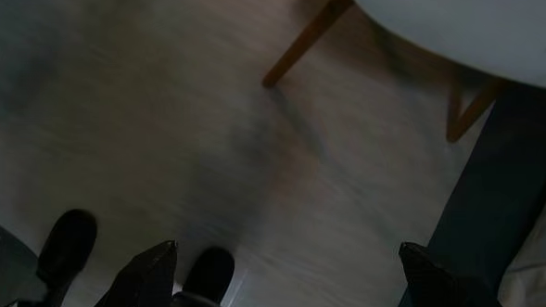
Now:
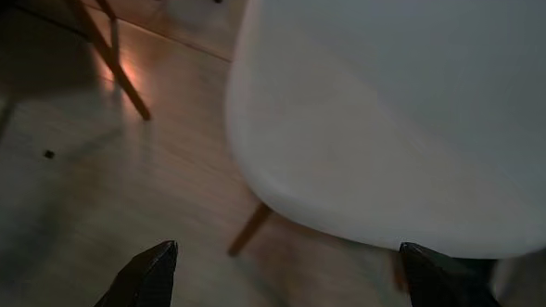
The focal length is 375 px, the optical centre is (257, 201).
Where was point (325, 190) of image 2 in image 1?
out of view
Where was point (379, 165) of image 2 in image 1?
out of view
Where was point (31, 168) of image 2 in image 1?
out of view
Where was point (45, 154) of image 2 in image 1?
out of view
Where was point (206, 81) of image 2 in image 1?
out of view
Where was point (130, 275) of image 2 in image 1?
on the gripper
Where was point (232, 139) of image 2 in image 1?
out of view
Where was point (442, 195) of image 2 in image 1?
out of view
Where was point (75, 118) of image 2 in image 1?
out of view
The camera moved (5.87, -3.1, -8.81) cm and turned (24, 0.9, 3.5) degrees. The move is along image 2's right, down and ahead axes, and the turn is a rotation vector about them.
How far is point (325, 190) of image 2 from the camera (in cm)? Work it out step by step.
Same point in image 1: out of view, so can't triangulate
Depth ≈ 41.7 cm
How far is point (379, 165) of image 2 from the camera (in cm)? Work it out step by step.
Same point in image 1: out of view, so can't triangulate
Depth ≈ 43.4 cm
